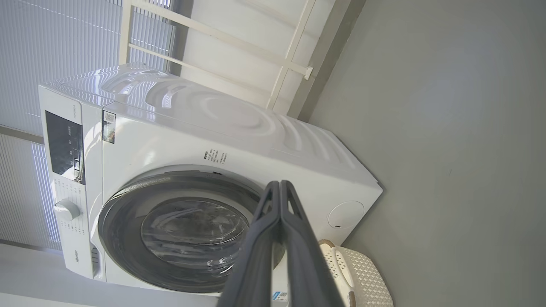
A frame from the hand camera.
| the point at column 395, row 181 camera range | 54.0 cm |
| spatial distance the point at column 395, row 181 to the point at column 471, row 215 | 18.8 cm |
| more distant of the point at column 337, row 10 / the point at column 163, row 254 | the point at column 337, row 10 |
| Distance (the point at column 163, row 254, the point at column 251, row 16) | 104.1 cm |
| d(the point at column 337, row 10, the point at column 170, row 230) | 118.8 cm |
